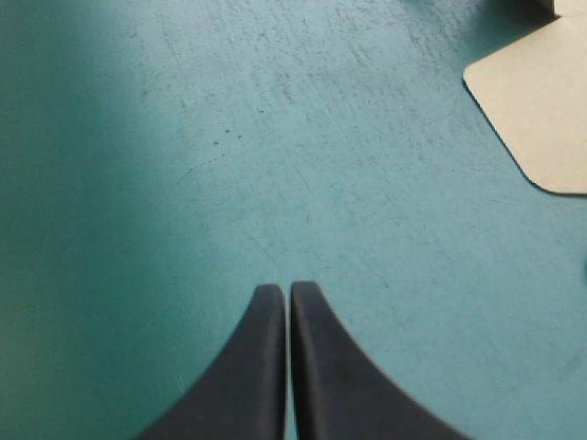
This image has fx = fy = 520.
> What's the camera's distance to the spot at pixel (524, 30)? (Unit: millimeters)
422 mm
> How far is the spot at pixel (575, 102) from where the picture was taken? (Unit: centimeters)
37.0 cm
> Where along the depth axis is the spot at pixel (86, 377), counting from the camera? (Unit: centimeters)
26.6 cm
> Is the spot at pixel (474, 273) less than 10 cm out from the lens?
no
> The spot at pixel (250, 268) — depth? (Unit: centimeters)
29.9 cm
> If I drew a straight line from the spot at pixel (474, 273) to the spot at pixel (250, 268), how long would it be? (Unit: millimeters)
124 mm
